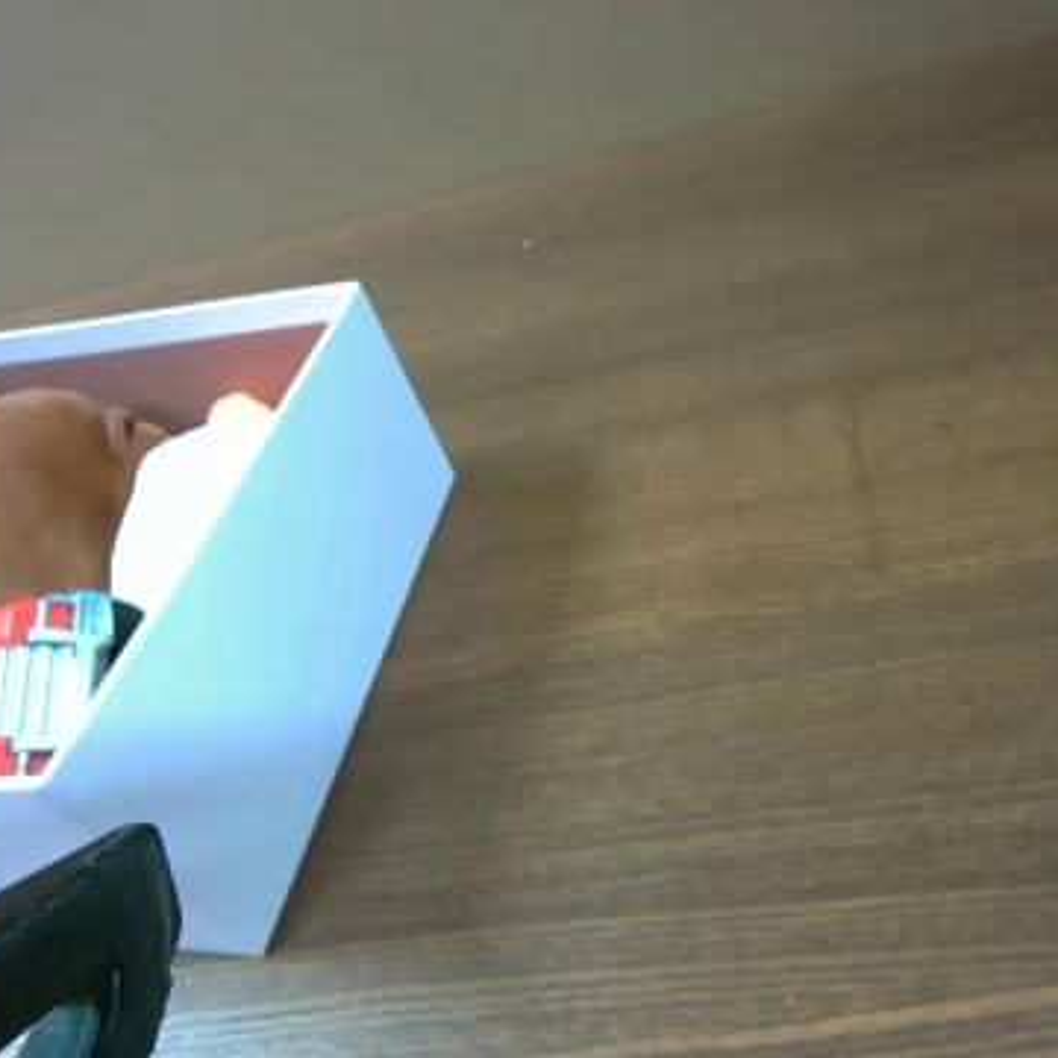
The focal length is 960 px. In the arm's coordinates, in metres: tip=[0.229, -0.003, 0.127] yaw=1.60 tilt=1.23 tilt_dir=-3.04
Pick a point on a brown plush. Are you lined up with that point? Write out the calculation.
Brown plush: pixel (1, 498)
Going straight down, the gripper lands: below the picture
Offset right in the picture ≈ -0.233 m
Offset up in the picture ≈ 0.181 m
Picture right, in the arm's axes = (cos(yaw), sin(yaw)) = (cos(1.60), sin(1.60)) = (-0.029, 1.000)
Picture up, in the arm's axes = (-sin(yaw), cos(yaw)) = (-1.000, -0.029)
Move = offset right × picture right + offset up × picture up = -0.233 × (-0.029, 1.000) + 0.181 × (-1.000, -0.029) = (-0.174, -0.238) m
Target = tip + move = (0.229, -0.003) + (-0.174, -0.238) = (0.055, -0.241) m
Length of the move = √((-0.174)² + (-0.238)²) = 0.295 m
Lined up (within 0.02 m)? 0.295 ≥ 0.02, so no
